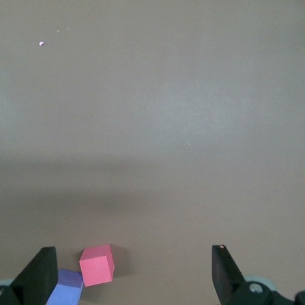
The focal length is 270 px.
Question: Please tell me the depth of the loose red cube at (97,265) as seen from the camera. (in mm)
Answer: ~554 mm

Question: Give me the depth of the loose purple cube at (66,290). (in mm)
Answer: ~560 mm

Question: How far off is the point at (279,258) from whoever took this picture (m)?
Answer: ~0.62 m

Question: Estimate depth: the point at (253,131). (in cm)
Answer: ~59 cm

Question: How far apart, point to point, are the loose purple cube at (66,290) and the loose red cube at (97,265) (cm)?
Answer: ~9 cm

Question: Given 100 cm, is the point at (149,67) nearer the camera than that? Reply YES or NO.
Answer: YES

